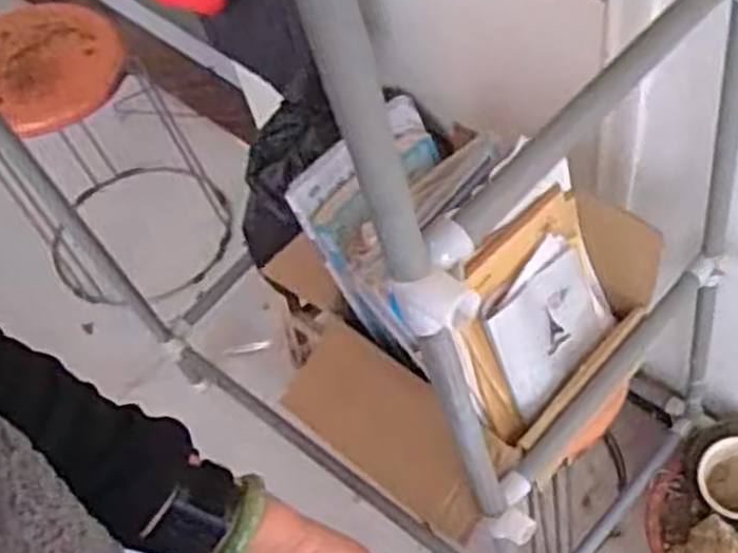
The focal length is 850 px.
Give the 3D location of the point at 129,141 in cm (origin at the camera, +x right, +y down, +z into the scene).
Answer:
(-46.1, -25.6, 190.4)

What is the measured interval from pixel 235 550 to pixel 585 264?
1.753 ft

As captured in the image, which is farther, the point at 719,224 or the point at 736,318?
the point at 736,318

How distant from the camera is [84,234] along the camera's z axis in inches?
63.41

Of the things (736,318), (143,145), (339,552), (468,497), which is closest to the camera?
(339,552)

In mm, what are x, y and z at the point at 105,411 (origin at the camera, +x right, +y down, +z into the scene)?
(-142, 78, 505)

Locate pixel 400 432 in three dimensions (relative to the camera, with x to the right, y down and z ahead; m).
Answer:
(0.043, 0.204, 1.106)

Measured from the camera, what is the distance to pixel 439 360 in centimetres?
59.1

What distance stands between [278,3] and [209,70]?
0.924 meters

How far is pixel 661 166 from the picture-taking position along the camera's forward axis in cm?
103.2

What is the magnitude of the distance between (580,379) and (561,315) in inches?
2.88

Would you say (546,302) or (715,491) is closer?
(546,302)

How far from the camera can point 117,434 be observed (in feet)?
1.642

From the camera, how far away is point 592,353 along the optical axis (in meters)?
0.887

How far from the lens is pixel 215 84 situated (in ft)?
6.518

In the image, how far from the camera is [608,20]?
3.061ft

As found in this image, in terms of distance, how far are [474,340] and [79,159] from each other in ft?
3.959

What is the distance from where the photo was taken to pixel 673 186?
1.041 m

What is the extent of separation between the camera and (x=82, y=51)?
1462 millimetres

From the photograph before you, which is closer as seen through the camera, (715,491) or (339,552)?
(339,552)

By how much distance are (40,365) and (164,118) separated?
1.505 meters

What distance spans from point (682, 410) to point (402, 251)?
2.792 feet

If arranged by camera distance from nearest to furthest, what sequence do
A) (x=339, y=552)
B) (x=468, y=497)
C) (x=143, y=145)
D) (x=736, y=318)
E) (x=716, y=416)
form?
1. (x=339, y=552)
2. (x=468, y=497)
3. (x=736, y=318)
4. (x=716, y=416)
5. (x=143, y=145)
